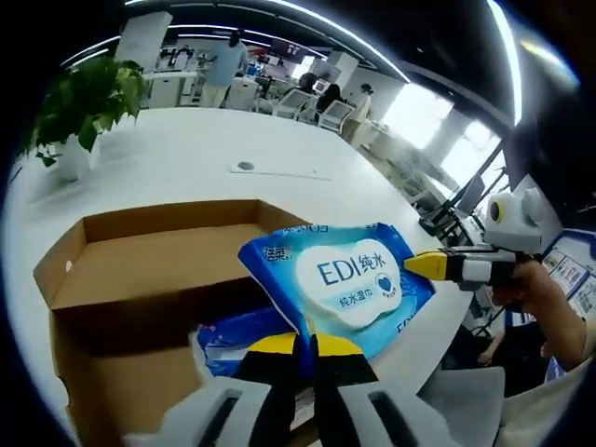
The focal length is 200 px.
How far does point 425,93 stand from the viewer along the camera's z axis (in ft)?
10.140

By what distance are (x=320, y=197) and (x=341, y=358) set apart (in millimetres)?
434

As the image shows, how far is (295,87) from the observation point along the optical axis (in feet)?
5.993

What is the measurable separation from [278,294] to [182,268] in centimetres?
11.4

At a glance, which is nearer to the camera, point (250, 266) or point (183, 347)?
point (250, 266)

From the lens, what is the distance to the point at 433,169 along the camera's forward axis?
346.0 cm

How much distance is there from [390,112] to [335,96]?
276.8cm

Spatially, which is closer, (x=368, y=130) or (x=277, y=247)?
(x=277, y=247)

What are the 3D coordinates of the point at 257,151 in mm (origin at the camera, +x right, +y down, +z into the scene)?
(-147, -267, 520)

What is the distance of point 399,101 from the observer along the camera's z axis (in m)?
3.654

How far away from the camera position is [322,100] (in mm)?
2298

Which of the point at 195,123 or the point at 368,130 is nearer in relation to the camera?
the point at 195,123

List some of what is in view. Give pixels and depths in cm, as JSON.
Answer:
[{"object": "open cardboard box", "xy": [149, 255], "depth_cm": 16.8}]

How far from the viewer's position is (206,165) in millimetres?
389

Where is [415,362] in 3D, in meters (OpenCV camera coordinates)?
(0.199, 0.221, 0.270)

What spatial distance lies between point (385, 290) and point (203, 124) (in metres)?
0.736

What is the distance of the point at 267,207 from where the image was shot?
28.7 centimetres

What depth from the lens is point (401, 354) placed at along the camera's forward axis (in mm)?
274
